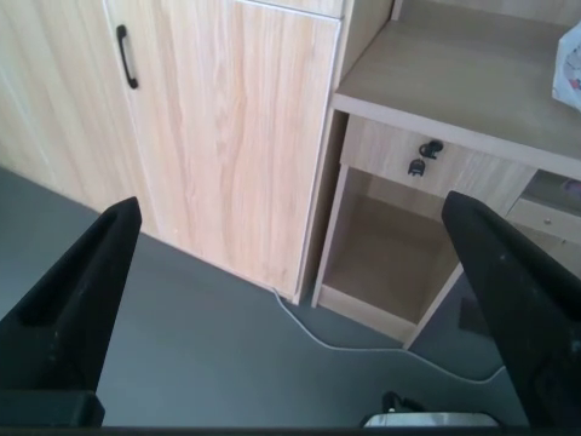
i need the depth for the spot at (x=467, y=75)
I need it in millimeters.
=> Roughly 652 mm.
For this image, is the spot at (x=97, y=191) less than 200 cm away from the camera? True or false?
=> True.
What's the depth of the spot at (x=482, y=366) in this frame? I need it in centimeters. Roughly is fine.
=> Roughly 100 cm.
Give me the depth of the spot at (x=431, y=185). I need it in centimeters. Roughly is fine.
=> Roughly 65 cm.
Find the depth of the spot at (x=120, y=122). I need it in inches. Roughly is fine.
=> Roughly 31 in.
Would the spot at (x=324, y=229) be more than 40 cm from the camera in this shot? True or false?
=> True.
